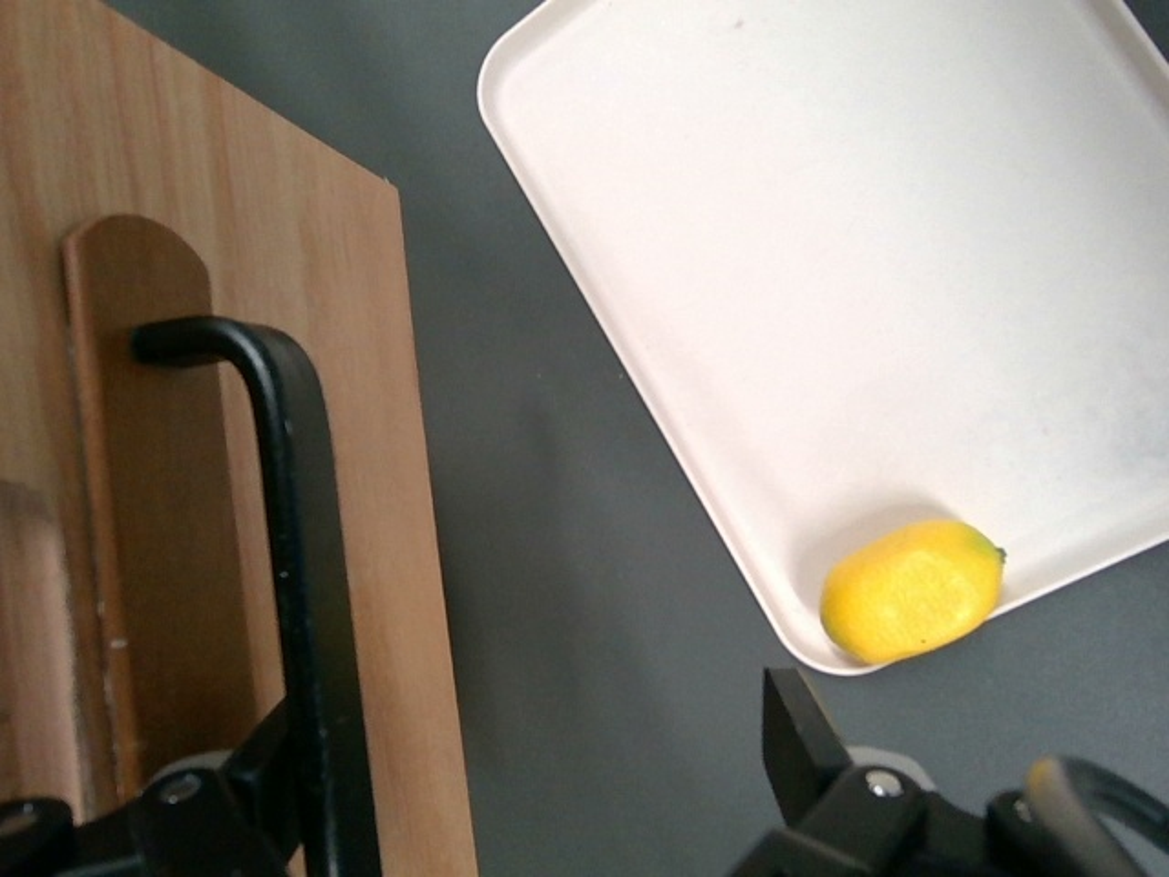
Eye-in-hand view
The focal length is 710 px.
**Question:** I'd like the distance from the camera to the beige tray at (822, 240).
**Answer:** Estimated at 35.1 cm.

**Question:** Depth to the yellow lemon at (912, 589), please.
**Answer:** It's roughly 30.6 cm from the lens.

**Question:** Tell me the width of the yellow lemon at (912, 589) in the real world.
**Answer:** Approximately 5.2 cm.

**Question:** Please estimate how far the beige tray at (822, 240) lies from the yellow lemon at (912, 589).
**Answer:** Close to 17.3 cm.

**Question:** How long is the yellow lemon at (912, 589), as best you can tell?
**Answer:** It comes to about 8.3 cm.

